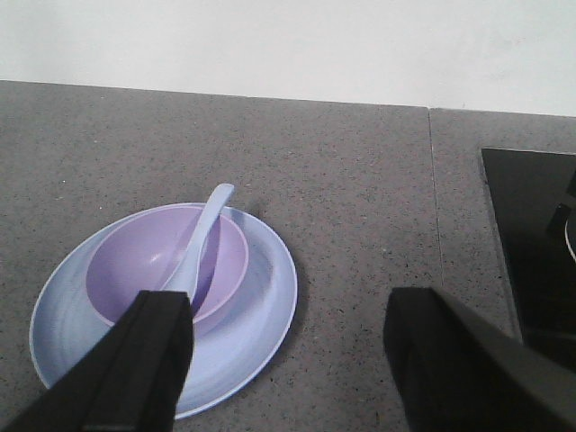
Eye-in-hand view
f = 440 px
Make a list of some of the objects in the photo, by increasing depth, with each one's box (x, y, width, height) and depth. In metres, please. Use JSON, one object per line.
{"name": "light blue plate", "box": [30, 208, 267, 210], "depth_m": 0.374}
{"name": "purple bowl", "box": [86, 204, 162, 121], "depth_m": 0.429}
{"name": "black stove", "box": [482, 148, 94, 223], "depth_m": 0.508}

